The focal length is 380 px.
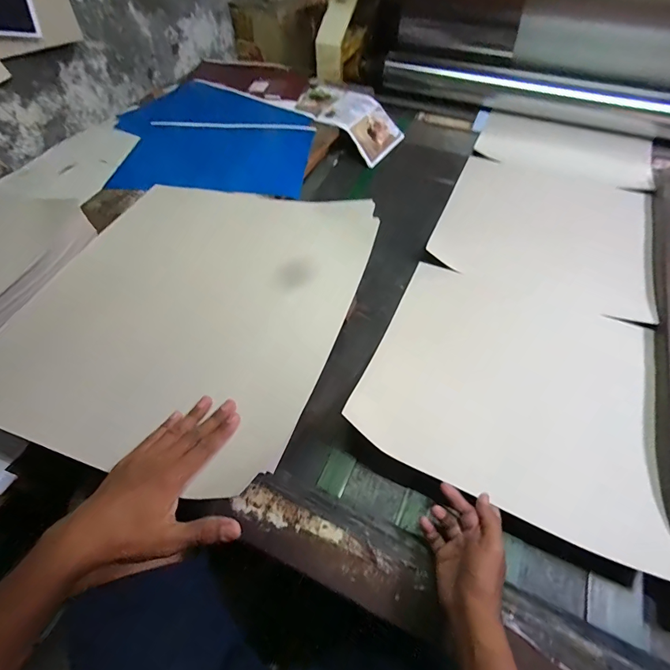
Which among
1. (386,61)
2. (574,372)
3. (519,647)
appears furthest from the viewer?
(386,61)

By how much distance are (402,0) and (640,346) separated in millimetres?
1138

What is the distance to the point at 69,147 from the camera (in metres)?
0.94

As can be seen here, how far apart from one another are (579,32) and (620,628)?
1.30 meters

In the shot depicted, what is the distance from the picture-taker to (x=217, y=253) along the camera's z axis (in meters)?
0.69

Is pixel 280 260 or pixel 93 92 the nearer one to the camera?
pixel 280 260

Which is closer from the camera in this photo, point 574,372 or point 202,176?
point 574,372

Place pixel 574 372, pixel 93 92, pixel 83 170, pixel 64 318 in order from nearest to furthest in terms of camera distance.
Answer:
pixel 64 318
pixel 574 372
pixel 83 170
pixel 93 92

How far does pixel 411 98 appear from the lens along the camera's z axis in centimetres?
122.5

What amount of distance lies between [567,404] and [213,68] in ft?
4.79

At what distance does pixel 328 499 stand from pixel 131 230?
55.1 centimetres

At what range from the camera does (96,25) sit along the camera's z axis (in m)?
0.95

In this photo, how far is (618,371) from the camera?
64.1 cm

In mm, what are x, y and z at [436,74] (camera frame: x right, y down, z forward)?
(311, -801, 1173)

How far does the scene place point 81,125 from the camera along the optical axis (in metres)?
1.00

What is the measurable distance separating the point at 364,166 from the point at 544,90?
61.1 cm

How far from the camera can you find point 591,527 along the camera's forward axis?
1.614 ft

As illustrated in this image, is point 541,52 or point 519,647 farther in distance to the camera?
point 541,52

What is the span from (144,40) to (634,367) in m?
1.44

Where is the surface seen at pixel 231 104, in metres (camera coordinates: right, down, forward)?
(-0.294, -0.654, 1.084)

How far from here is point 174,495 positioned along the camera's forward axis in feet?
1.16

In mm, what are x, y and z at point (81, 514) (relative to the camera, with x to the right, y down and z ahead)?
(-221, 156, 332)

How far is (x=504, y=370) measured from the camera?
27.24 inches
